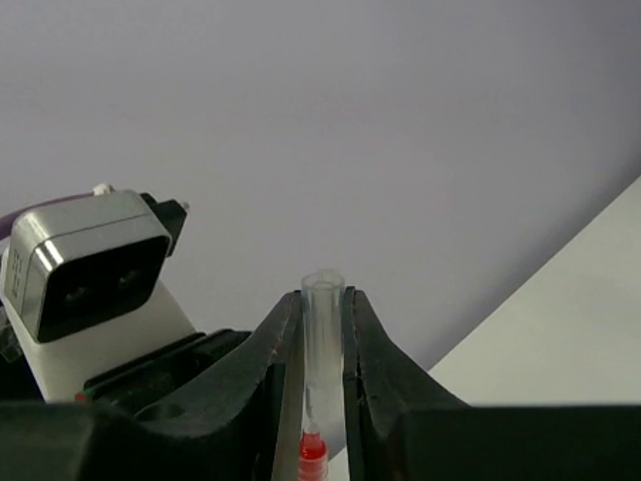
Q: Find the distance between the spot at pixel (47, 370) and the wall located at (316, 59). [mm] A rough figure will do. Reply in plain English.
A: Between the spot at pixel (47, 370) and the wall located at (316, 59), the distance is 448 millimeters.
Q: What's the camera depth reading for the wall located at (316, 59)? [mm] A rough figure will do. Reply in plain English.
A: From where the picture was taken, the wall located at (316, 59) is about 562 millimeters away.
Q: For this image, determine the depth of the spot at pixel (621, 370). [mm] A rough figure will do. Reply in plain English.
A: The distance between the lens and the spot at pixel (621, 370) is 469 millimeters.
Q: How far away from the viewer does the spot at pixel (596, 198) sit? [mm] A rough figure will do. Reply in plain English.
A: Measured from the camera, the spot at pixel (596, 198) is 653 millimeters away.
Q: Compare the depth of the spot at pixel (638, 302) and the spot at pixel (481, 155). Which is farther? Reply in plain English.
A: When the spot at pixel (638, 302) and the spot at pixel (481, 155) are compared by camera distance, the farther is the spot at pixel (481, 155).
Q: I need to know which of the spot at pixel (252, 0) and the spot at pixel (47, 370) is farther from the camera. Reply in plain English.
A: From the camera's viewpoint, the farther of the spot at pixel (252, 0) and the spot at pixel (47, 370) is the spot at pixel (252, 0).
